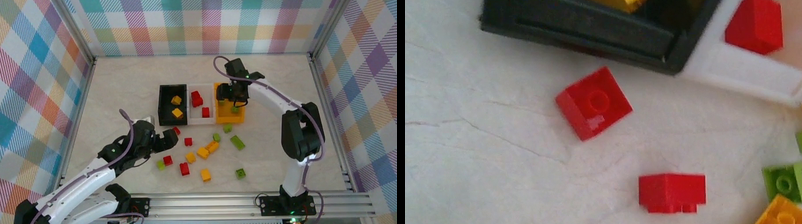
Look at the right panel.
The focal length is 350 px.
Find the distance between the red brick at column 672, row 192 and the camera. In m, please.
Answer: 0.207 m.
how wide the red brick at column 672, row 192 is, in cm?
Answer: 2.4 cm.
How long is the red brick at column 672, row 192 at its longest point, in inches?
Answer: 1.7 in.
